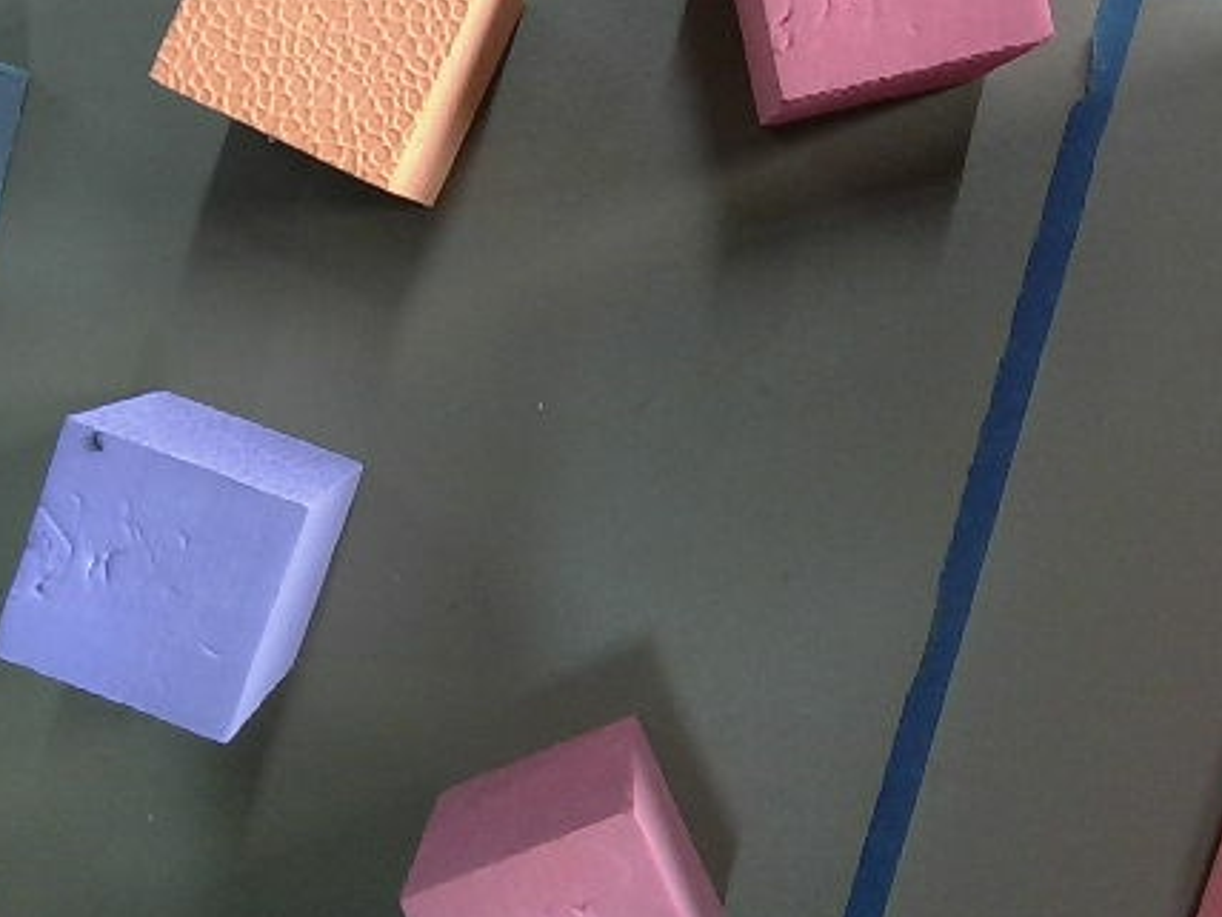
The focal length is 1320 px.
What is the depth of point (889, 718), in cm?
34.9
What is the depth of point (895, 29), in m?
0.285
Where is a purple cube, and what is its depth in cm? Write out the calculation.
Pixel: (189, 521)
Endpoints: (122, 700), (225, 415)
Span in pixels = √((225 − 122)² + (700 − 415)²) = 303 px
Physical span ≈ 7.4 cm
Distance = focal length × physical span ÷ span in pixels = 1320 × 7.4 ÷ 303 = 32.2 cm
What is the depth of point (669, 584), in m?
0.351
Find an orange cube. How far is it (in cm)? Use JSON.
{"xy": [346, 21], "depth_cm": 29.1}
